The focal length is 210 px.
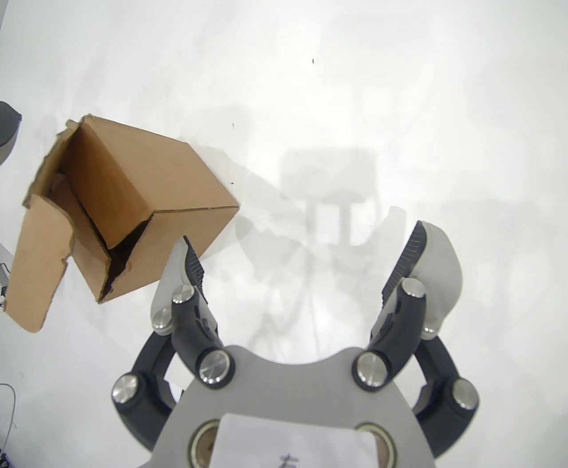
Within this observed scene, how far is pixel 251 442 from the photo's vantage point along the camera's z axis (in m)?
0.043

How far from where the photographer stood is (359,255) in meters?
0.155

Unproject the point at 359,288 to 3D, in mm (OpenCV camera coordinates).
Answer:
(51, 45, 157)

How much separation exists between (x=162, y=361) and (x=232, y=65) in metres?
0.202

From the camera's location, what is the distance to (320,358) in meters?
0.171

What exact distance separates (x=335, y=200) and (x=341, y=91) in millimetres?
76

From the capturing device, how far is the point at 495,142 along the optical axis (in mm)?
125

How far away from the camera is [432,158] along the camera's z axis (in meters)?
0.136

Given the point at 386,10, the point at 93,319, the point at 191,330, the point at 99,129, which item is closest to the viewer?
the point at 191,330

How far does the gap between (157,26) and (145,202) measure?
0.656ft

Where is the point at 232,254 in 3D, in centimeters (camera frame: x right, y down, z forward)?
(-4.8, 2.4, 18.4)

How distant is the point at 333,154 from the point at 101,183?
144 mm

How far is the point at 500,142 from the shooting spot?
125mm

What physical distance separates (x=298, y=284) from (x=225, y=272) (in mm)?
67

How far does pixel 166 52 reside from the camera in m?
0.183

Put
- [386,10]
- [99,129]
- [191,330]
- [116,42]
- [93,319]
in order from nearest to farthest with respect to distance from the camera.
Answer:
[191,330]
[99,129]
[386,10]
[116,42]
[93,319]

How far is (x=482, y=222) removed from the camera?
0.132 m

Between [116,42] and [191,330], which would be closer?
[191,330]

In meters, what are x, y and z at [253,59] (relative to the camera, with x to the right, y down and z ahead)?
(-0.029, -0.131, 0.162)

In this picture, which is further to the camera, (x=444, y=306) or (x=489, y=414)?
(x=489, y=414)

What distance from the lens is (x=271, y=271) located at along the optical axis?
6.90 inches

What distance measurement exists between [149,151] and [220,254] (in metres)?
0.096

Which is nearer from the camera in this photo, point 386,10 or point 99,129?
point 99,129
